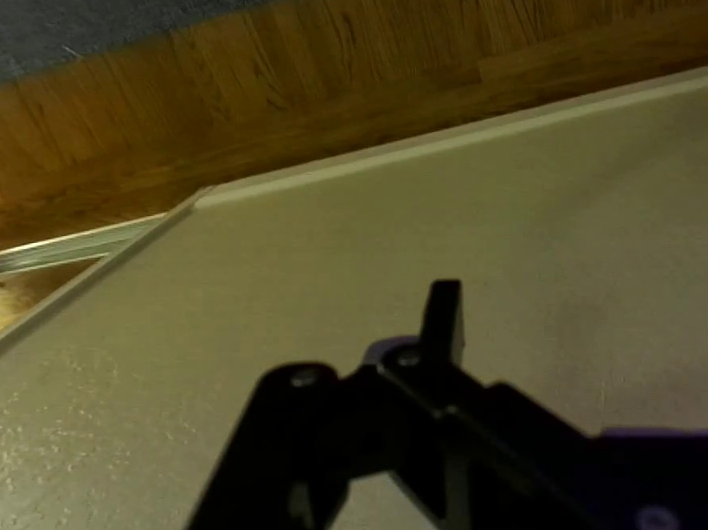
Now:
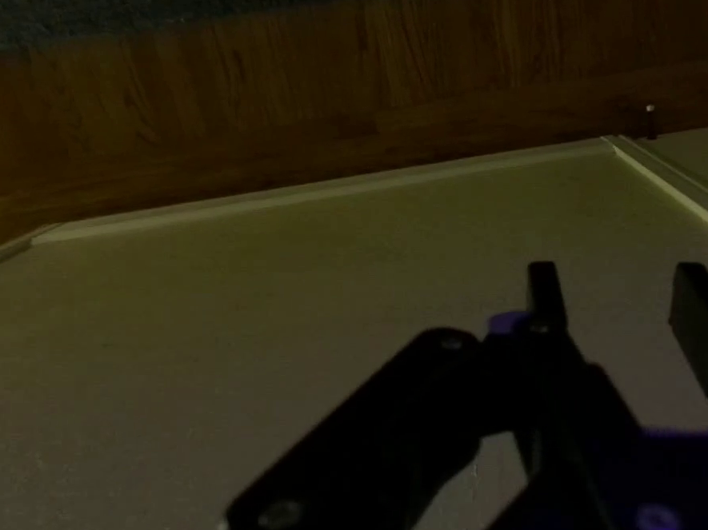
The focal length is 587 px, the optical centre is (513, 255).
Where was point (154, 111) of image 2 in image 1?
[279, 79]
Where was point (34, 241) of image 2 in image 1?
[197, 204]
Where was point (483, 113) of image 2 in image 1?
[585, 51]
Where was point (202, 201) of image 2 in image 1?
[328, 159]
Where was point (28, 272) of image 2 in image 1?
[198, 235]
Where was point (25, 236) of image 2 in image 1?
[188, 199]
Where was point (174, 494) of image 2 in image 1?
hidden
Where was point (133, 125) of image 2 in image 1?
[263, 94]
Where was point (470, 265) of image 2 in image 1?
[581, 223]
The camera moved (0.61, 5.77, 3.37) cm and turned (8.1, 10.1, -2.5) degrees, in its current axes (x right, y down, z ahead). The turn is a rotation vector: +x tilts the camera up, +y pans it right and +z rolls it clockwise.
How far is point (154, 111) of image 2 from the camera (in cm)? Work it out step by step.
In image 1: (279, 79)
Lens distortion: small
Corrected for the turn = (279, 79) rotated by (-8.1, -10.1, 2.5) degrees = (166, 142)
Disparity in y = 142 - 111 = 31 px
Pixels from centre = 142 - 255 = -113 px
Depth = (focal length · move down - pixels from centre · move ahead) / disparity = (587 · 5.77 - (-113) · 3.37) / 31 = (3386.99 - (-380.81)) / 31 = 3767.8 / 31 = 121.5 cm
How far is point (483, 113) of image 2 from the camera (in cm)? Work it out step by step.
In image 1: (585, 51)
Lens distortion: small
Corrected for the turn = (585, 51) rotated by (-8.1, -10.1, 2.5) degrees = (487, 142)
Disparity in y = 142 - 113 = 29 px
Pixels from centre = 142 - 255 = -113 px
Depth = (focal length · move down - pixels from centre · move ahead) / disparity = (587 · 5.77 - (-113) · 3.37) / 29 = (3386.99 - (-380.81)) / 29 = 3767.8 / 29 = 129.9 cm
